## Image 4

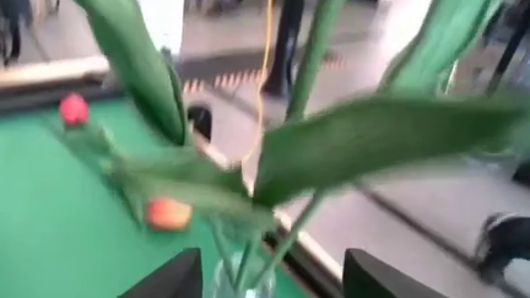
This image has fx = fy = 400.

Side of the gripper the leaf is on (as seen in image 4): right
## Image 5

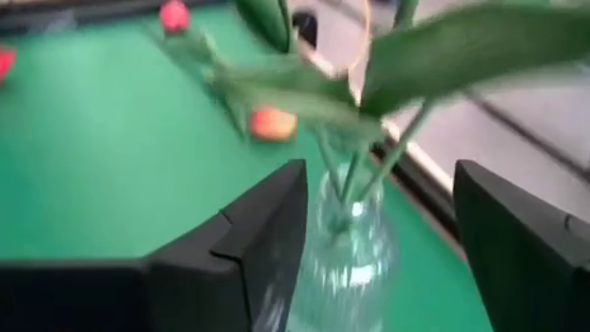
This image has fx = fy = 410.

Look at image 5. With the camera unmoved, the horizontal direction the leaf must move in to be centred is left.
